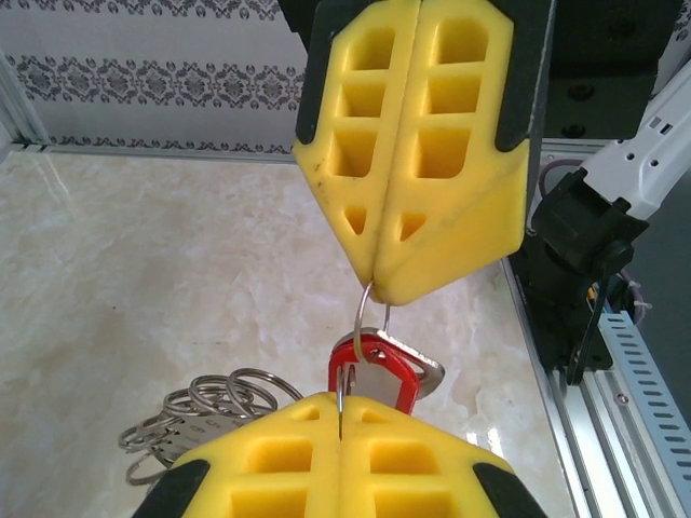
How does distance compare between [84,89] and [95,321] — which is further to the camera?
[84,89]

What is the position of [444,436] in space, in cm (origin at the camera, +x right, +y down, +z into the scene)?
(1.8, 3.0, 7.2)

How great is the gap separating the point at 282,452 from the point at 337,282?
42.1 cm

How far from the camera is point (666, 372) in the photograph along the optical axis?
429 millimetres

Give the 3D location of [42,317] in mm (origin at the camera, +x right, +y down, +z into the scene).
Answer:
(-315, 59, 448)

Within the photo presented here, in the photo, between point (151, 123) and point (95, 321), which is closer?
point (95, 321)

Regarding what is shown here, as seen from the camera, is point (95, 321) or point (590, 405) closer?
point (590, 405)

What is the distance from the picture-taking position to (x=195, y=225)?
549mm

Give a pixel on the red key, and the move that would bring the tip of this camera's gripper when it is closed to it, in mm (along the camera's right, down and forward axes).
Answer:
(373, 367), offset (8, -9, 9)

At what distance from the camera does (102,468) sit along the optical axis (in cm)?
35.2

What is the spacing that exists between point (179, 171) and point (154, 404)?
35.9 cm

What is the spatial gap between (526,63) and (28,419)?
0.47 meters

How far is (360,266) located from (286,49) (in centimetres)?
60.7

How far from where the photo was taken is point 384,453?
2.85 inches

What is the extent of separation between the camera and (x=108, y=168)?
0.62m

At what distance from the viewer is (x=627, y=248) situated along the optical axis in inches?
14.61

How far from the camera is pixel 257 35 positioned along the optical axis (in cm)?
59.2

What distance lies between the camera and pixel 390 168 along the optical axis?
87 mm
